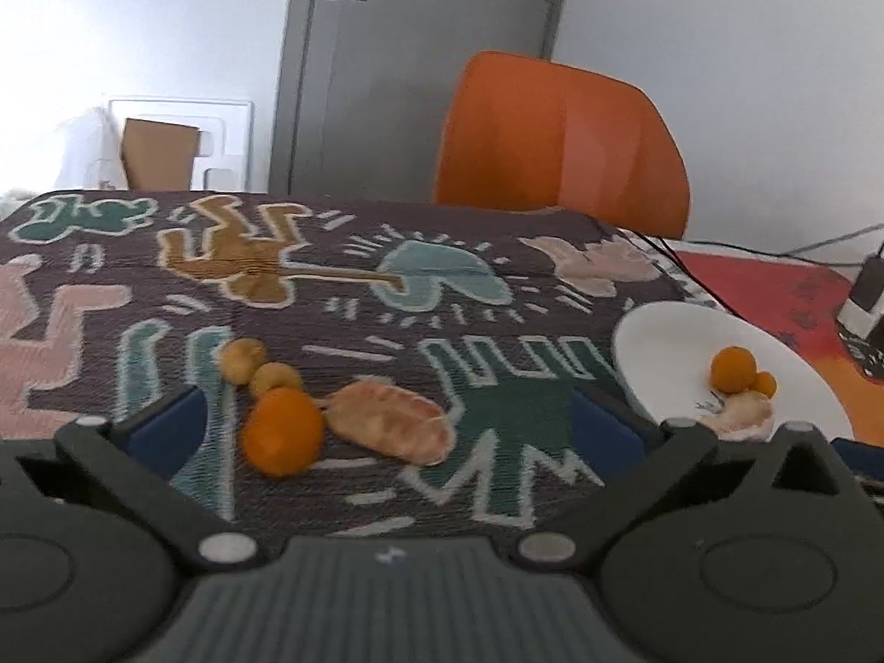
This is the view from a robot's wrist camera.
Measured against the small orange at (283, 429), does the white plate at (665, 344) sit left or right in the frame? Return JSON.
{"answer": "right"}
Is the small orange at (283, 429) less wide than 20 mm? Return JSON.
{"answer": false}
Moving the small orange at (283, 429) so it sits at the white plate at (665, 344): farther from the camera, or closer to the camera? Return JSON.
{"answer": "farther"}
